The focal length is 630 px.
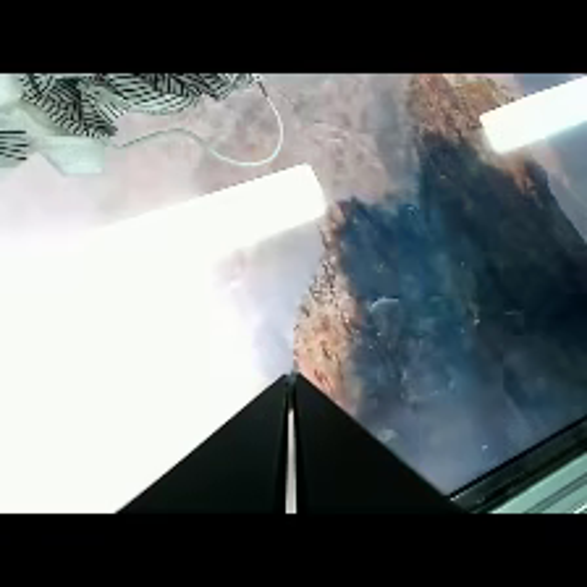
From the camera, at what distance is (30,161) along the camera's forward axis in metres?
0.48

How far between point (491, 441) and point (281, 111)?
0.32 m

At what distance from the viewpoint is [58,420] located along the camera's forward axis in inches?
17.34

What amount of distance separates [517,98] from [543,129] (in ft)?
0.13

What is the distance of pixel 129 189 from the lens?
494 millimetres

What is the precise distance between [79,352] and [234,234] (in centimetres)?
14.9

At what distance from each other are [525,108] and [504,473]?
33.7 cm

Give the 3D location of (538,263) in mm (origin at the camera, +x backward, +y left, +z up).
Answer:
(-541, -227, 35)

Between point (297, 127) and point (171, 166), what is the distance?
114mm

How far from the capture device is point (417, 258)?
1.695 feet

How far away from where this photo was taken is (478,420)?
19.50 inches

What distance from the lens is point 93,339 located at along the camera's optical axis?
45.7 cm

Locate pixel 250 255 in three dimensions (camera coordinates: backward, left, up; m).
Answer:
(-0.499, 0.019, 0.038)

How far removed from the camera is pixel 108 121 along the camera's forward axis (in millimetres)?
497

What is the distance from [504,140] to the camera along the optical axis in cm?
57.3

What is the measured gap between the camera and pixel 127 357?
45.9cm

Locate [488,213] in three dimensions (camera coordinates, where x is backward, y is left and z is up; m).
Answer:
(-0.543, -0.185, 0.078)

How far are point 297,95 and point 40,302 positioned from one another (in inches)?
10.91
